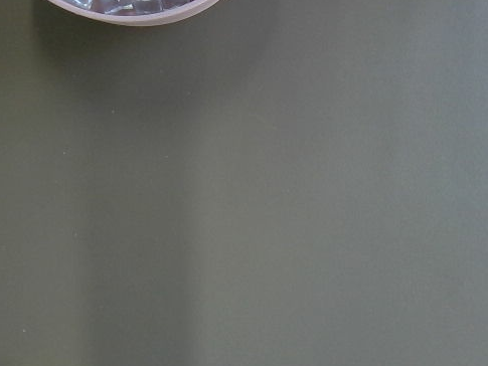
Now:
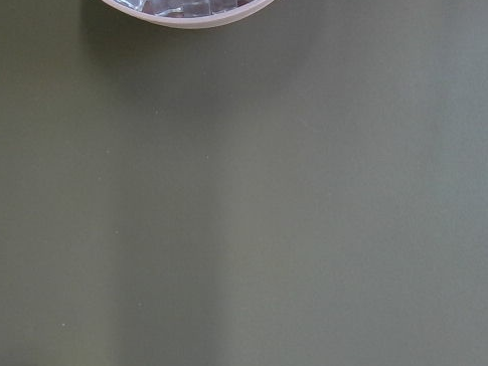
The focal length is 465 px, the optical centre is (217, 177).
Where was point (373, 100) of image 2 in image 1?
[330, 95]
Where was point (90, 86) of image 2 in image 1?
[43, 86]
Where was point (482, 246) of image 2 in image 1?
[439, 238]
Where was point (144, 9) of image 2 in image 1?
[93, 7]
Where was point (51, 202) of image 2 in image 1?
[7, 206]
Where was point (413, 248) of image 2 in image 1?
[372, 242]
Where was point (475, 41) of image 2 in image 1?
[429, 34]
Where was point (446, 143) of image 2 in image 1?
[402, 136]
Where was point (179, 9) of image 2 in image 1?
[130, 6]
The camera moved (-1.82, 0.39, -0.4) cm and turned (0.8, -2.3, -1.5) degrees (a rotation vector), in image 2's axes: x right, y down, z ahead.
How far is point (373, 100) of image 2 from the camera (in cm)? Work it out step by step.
In image 1: (330, 95)
Lens distortion: small
With the camera's turn undone = (330, 95) rotated by (-0.8, 2.3, 1.5) degrees = (352, 104)
Disparity in x = 352 − 373 = -21 px
Pixels from centre = 352 − 217 = 135 px
Depth = (focal length × move right − pixels from centre × move ahead) ÷ disparity = (465 × (-1.82) − 135 × (-0.4)) ÷ (-21) = (-846.3 − (-54)) ÷ (-21) = -792.3 ÷ (-21) = 37.7 cm
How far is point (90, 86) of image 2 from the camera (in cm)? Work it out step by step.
In image 1: (43, 86)
Lens distortion: small
With the camera's turn undone = (43, 86) rotated by (-0.8, 2.3, 1.5) degrees = (67, 90)
Disparity in x = 67 − 90 = -23 px
Pixels from centre = 67 − 217 = -150 px
Depth = (focal length × move right − pixels from centre × move ahead) ÷ disparity = (465 × (-1.82) − (-150) × (-0.4)) ÷ (-23) = (-846.3 − 60) ÷ (-23) = -906.3 ÷ (-23) = 39.4 cm
